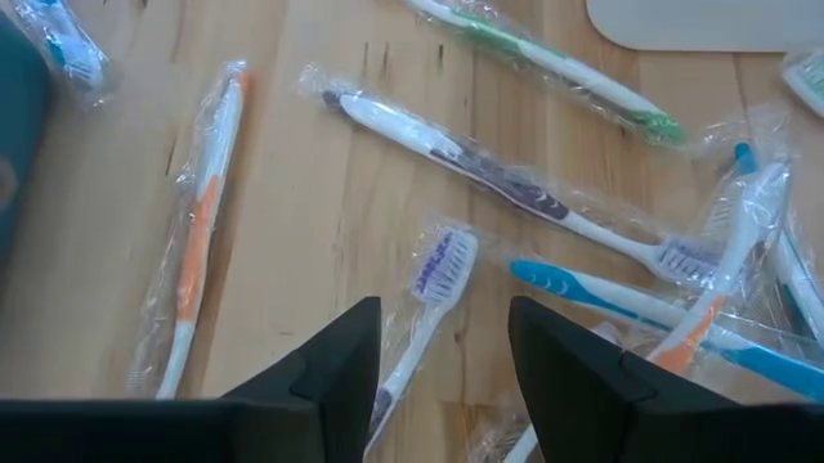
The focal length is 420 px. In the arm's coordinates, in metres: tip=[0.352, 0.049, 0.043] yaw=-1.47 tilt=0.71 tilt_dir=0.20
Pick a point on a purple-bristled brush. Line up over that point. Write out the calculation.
Purple-bristled brush: pixel (444, 270)
Going straight down, the gripper lands at: (453, 334)
Gap right in the image ≈ -0.003 m
Gap up in the image ≈ 0.021 m
Image right, in the arm's axes = (cos(yaw), sin(yaw)) = (cos(-1.47), sin(-1.47)) = (0.101, -0.995)
Image up, in the arm's axes = (-sin(yaw), cos(yaw)) = (0.995, 0.101)
Move = gap right * image right + gap up * image up = -0.003 * (0.101, -0.995) + 0.021 * (0.995, 0.101) = (0.021, 0.005) m
New position = tip + move = (0.352, 0.049) + (0.021, 0.005) = (0.373, 0.054) m
Distance to move = sqrt(0.021^2 + 0.005^2) = 0.022 m
Lined up before the move (within 0.02 m)? 0.022 >= 0.02, so no
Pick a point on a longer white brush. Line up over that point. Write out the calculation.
Longer white brush: pixel (516, 190)
Going straight down, the gripper lands at: (453, 334)
Gap right in the image ≈ 0.028 m
Gap up in the image ≈ 0.057 m
Image right, in the arm's axes = (cos(yaw), sin(yaw)) = (cos(-1.47), sin(-1.47)) = (0.101, -0.995)
Image up, in the arm's axes = (-sin(yaw), cos(yaw)) = (0.995, 0.101)
Move = gap right * image right + gap up * image up = 0.028 * (0.101, -0.995) + 0.057 * (0.995, 0.101) = (0.060, -0.022) m
New position = tip + move = (0.352, 0.049) + (0.060, -0.022) = (0.412, 0.027) m
Distance to move = sqrt(0.060^2 + (-0.022)^2) = 0.064 m
Lined up before the move (within 0.02 m)? 0.064 >= 0.02, so no
